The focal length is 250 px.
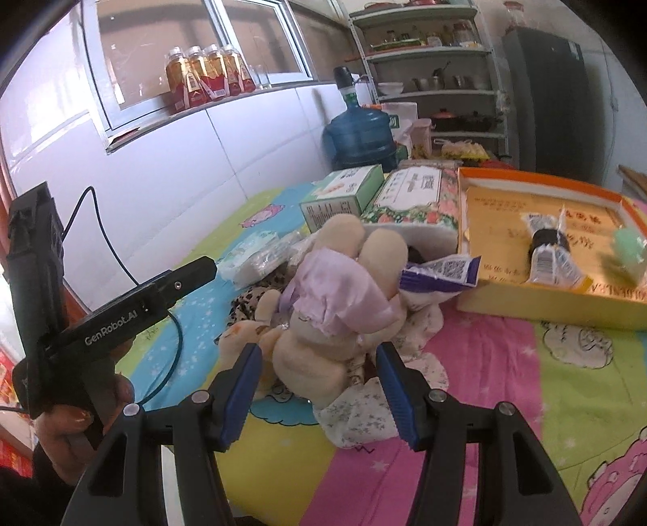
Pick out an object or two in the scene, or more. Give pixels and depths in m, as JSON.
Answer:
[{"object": "plush rabbit", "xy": [344, 291], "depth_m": 0.107}]

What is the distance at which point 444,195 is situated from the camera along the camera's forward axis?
0.608ft

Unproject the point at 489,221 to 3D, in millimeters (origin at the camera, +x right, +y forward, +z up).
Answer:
(187, 223, 69)

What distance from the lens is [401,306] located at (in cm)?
11.4

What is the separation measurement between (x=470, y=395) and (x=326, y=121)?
1102 millimetres

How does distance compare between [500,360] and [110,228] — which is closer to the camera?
[500,360]

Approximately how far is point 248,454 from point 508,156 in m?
2.153

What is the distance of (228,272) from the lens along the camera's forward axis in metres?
0.272

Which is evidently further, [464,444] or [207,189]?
[207,189]

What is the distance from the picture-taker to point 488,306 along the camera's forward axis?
0.478ft

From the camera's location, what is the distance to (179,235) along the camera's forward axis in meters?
0.431

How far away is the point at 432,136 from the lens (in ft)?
5.035

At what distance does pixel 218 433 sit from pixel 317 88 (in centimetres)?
116.8

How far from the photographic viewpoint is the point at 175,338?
0.823 feet

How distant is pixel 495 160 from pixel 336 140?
923 mm

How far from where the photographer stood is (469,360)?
13.5 centimetres

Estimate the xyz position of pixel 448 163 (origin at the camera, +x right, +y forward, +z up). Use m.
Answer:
(0.511, 0.817, 0.480)

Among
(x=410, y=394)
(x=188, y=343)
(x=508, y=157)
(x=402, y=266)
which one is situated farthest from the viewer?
(x=508, y=157)
